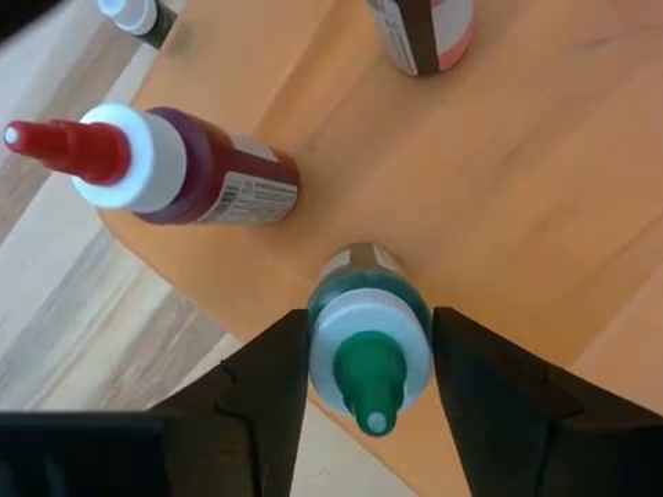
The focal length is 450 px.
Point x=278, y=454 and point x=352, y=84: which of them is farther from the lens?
Point x=352, y=84
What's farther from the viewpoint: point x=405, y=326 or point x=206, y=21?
Point x=206, y=21
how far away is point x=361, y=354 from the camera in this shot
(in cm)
8.8 centimeters
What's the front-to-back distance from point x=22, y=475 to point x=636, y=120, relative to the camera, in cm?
12.6 centimeters
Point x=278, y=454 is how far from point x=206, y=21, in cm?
20.2 centimeters
